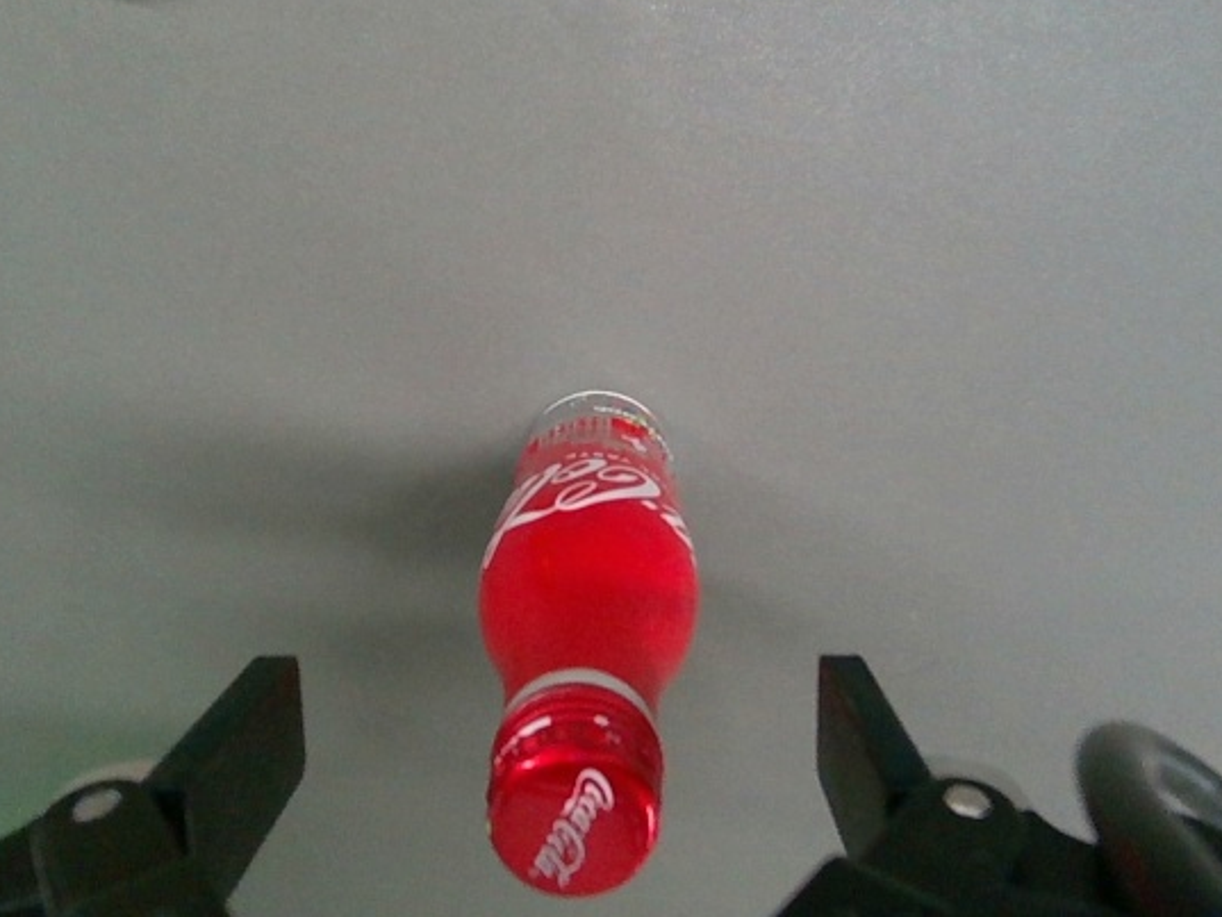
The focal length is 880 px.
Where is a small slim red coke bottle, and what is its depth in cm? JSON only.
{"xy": [590, 592], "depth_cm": 16.5}
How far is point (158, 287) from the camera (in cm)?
29.5
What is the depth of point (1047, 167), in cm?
29.1
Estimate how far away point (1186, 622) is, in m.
0.323
